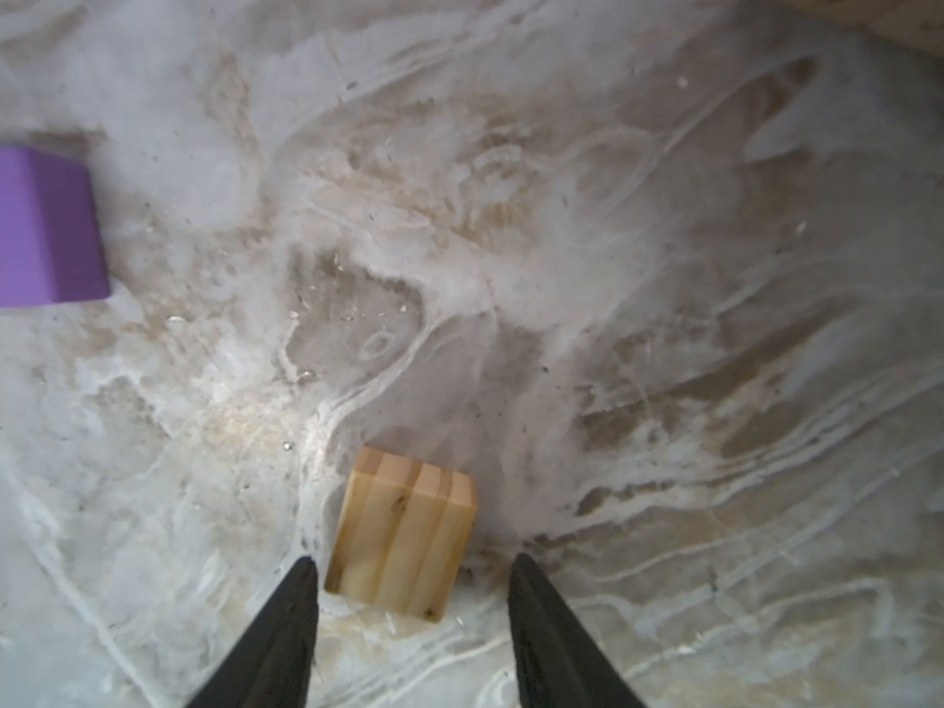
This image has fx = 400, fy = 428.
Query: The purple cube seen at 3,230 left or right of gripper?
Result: Left
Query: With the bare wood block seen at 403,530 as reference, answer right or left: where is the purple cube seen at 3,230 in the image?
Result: Left
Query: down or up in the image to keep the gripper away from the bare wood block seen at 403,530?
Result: Down
